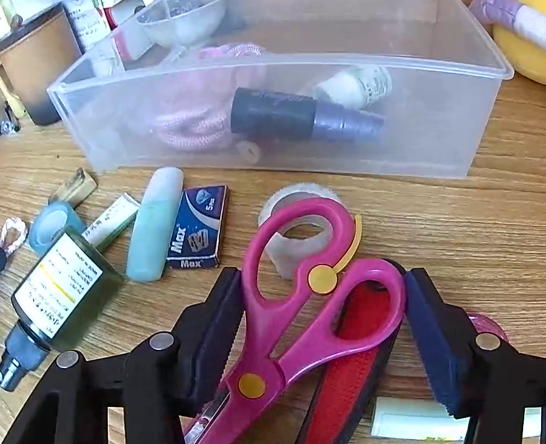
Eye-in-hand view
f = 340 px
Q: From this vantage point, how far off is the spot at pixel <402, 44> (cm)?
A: ~24.6 centimeters.
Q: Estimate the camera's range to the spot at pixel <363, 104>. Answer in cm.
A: ~14.2 centimeters.
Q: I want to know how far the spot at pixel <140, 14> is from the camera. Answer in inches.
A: ~9.1 inches.
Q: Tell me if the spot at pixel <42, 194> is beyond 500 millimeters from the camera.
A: No.
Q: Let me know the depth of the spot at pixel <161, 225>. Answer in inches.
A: ~6.8 inches.
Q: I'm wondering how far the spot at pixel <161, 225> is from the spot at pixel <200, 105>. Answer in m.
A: ~0.065 meters.
